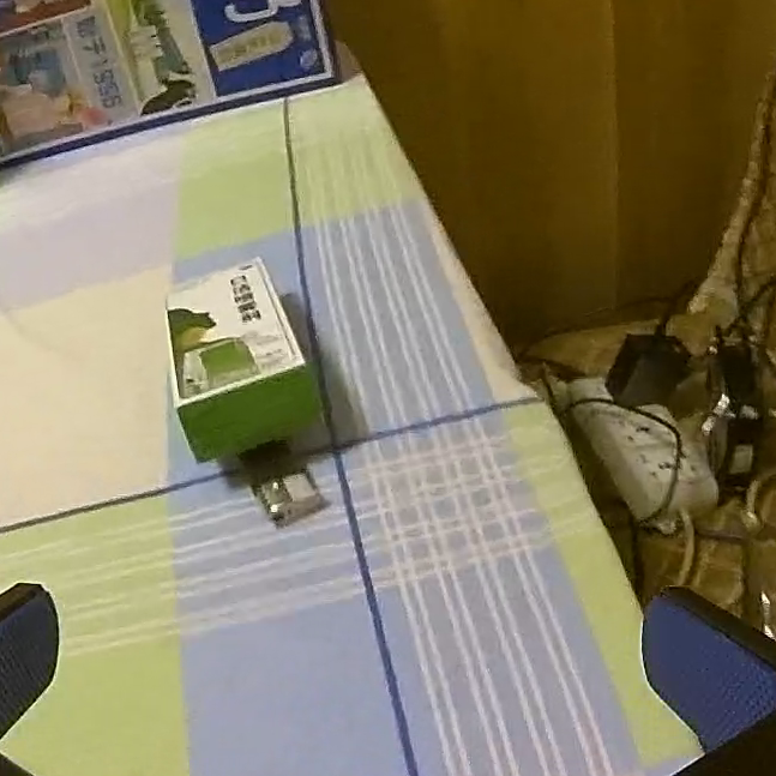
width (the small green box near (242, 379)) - 0.055 m
